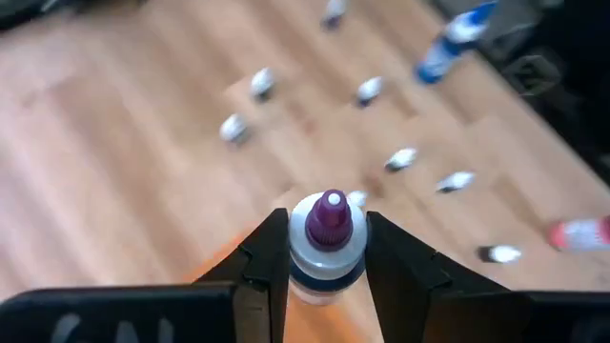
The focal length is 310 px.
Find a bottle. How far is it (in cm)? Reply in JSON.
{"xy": [467, 27], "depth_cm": 32.1}
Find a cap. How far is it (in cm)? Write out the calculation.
Pixel: (329, 225)
Opposite edges: (306, 220), (351, 220)
Apparent size = 351 - 306 = 45 px
Real size: about 1.3 cm
Depth = focal length * real size / apparent size = 310 * 1.3 / 45 = 9.0 cm
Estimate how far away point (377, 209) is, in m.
0.360
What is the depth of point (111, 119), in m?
0.341
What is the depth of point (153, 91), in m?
0.356
